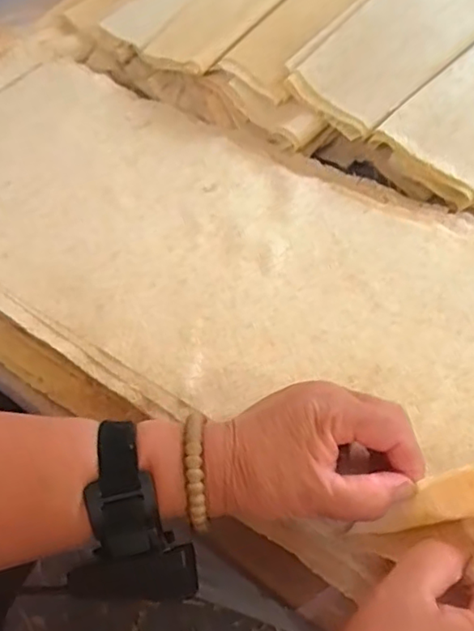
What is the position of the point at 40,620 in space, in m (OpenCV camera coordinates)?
(-0.291, 0.456, 0.818)

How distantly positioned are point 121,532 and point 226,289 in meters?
0.216

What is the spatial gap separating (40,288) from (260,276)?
0.577 feet

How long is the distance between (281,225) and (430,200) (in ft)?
0.460

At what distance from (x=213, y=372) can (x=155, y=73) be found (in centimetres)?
38.7

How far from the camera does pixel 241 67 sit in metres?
0.614

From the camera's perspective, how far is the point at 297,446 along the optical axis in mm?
302

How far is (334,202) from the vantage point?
542 millimetres

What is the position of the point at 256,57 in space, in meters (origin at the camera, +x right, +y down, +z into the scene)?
(0.018, -0.241, 0.618)

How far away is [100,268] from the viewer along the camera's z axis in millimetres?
494

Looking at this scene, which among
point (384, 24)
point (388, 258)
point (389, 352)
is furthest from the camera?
point (384, 24)

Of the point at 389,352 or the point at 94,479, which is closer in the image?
the point at 94,479

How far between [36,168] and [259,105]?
22.0 centimetres

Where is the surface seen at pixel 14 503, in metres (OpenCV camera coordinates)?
(-0.112, 0.096, 0.286)

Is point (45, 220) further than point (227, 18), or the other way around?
point (227, 18)

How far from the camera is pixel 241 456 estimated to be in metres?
0.306

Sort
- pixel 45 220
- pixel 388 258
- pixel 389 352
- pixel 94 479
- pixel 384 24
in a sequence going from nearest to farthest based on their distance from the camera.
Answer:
pixel 94 479, pixel 389 352, pixel 388 258, pixel 45 220, pixel 384 24

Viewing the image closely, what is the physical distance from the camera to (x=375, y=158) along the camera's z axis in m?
0.571

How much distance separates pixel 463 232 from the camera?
50.7 centimetres

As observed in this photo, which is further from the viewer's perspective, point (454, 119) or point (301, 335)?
point (454, 119)

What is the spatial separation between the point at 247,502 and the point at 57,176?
1.287 ft

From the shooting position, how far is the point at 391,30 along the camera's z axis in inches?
23.62

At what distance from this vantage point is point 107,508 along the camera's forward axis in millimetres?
303
